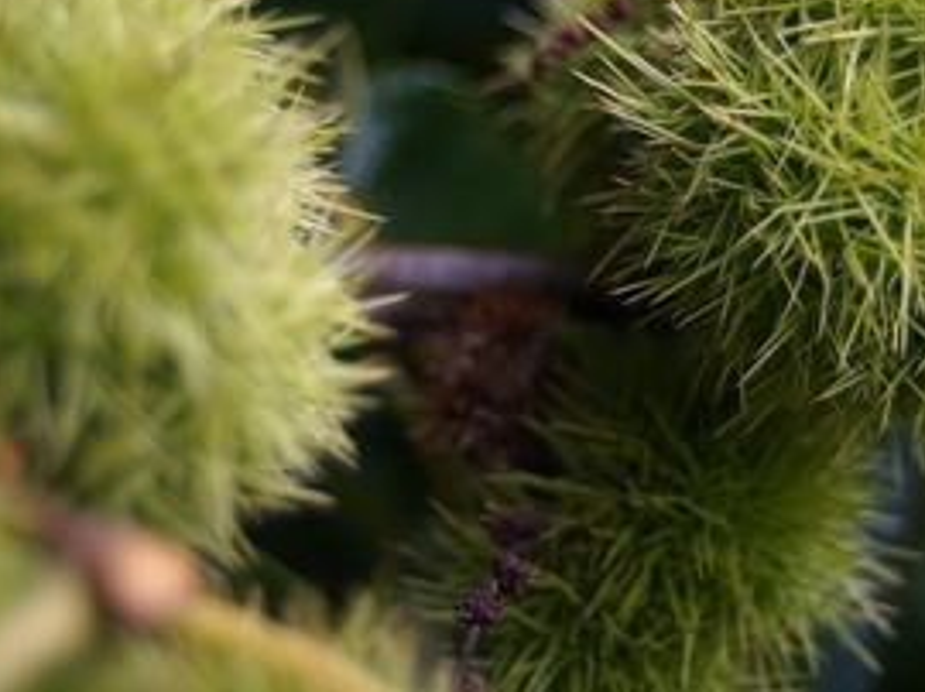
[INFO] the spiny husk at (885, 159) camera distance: 26.9 cm
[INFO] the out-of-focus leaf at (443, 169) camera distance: 38.6 cm
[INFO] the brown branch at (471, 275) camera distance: 31.4 cm
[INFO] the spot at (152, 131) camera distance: 23.5 cm
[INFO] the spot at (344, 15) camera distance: 40.3 cm
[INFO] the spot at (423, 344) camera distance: 31.4 cm
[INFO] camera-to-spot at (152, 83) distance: 23.7 cm
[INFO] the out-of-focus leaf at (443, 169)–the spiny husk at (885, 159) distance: 12.4 cm
